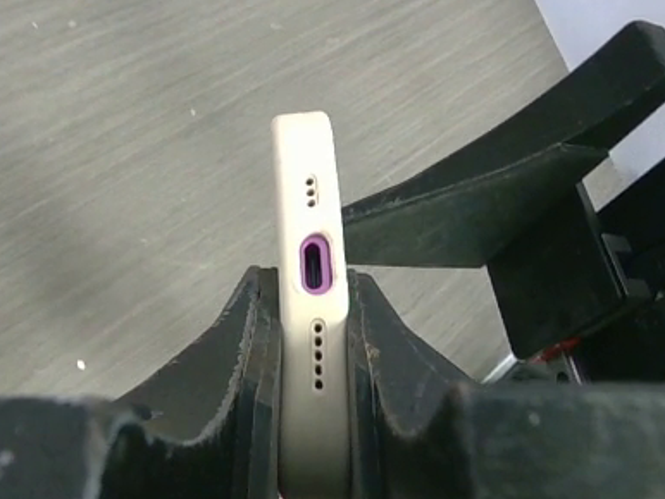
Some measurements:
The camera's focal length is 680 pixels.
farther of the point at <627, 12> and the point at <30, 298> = the point at <627, 12>
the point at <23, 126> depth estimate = 383 millimeters
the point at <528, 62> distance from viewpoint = 619 millimeters
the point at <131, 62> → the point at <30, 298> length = 157 millimeters
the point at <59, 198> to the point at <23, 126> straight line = 46 millimeters
